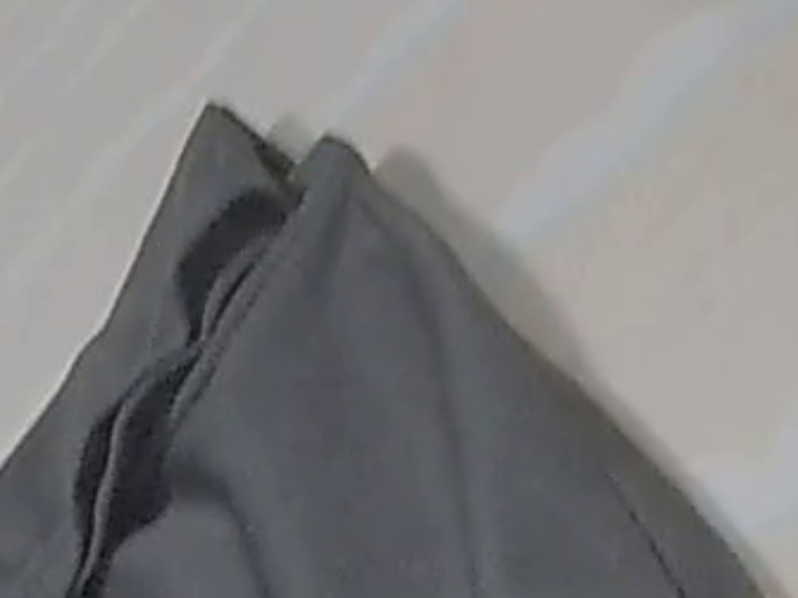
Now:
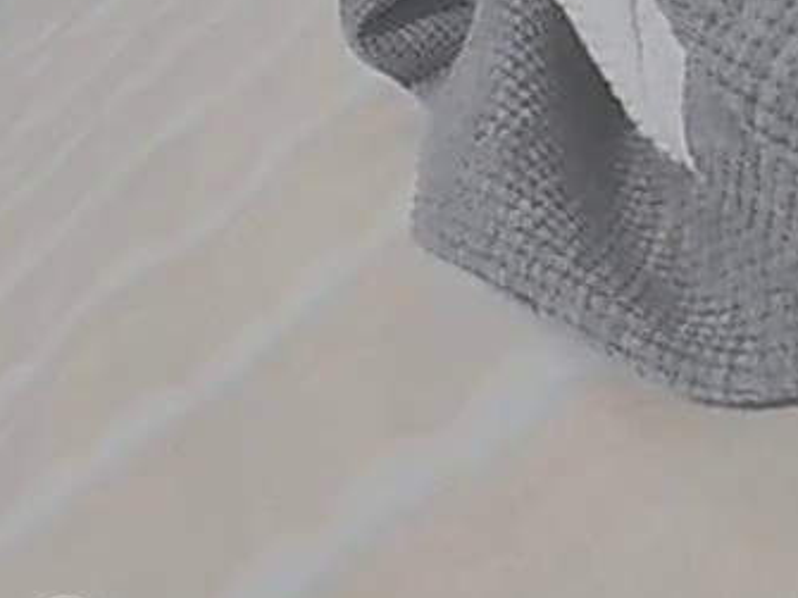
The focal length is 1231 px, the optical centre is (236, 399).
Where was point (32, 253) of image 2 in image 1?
out of view
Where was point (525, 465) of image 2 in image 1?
out of view
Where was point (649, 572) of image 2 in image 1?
out of view
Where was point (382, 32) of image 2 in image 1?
out of view
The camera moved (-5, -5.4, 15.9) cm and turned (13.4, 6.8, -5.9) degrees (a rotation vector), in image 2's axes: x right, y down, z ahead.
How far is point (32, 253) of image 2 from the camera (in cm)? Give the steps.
Match in image 1: out of view, so can't triangulate
Depth by eye ≈ 43.6 cm
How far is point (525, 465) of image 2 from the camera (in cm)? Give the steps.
Match in image 1: out of view, so can't triangulate
Depth by eye ≈ 19.5 cm
